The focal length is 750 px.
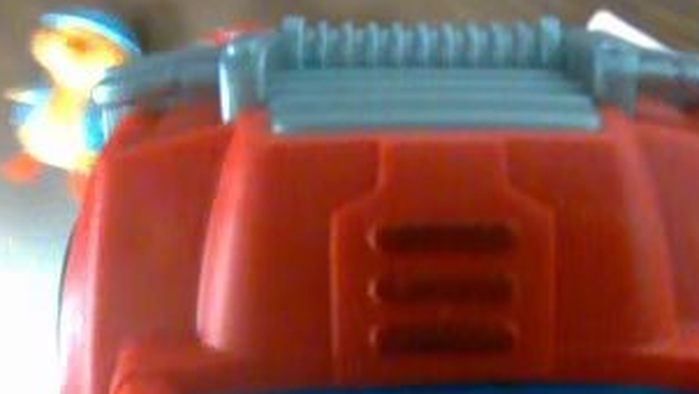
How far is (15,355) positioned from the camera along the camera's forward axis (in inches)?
23.63

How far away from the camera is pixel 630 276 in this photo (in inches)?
2.78

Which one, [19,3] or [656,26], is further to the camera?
[19,3]

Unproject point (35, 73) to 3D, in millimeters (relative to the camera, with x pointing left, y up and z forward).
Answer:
(249, 98, 620)

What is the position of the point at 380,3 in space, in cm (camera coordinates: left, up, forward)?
(-1.8, 10.3, 41.1)

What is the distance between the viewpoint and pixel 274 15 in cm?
46.0

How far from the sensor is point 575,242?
71 millimetres

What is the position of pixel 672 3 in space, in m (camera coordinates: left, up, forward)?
(-0.137, 0.082, 0.314)

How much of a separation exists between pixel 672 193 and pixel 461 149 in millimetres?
26

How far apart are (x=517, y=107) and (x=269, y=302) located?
0.031 meters

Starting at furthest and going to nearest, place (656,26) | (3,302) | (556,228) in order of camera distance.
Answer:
(3,302), (656,26), (556,228)

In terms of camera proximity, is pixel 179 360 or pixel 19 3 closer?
pixel 179 360

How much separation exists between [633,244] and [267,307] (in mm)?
36

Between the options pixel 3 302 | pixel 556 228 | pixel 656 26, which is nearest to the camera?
pixel 556 228

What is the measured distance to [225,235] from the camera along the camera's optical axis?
0.074 m

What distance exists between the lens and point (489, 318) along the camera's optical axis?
71 mm

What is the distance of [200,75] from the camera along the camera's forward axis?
0.290 feet

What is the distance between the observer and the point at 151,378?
74mm

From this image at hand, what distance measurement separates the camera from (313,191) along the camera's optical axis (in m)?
0.071

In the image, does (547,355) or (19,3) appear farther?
(19,3)

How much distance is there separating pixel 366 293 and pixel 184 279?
2.0 cm
